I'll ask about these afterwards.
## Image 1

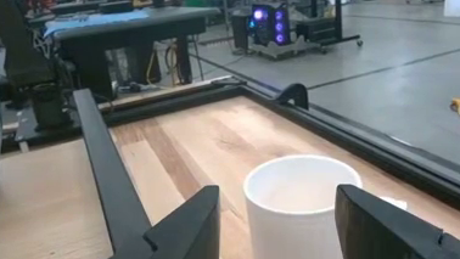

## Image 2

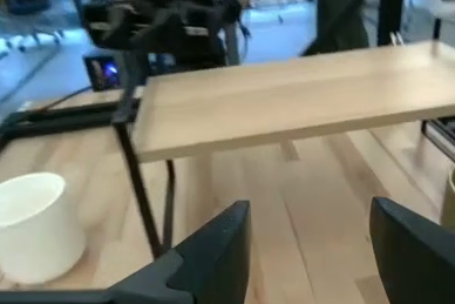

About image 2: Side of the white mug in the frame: left.
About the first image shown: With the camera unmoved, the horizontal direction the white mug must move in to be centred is left.
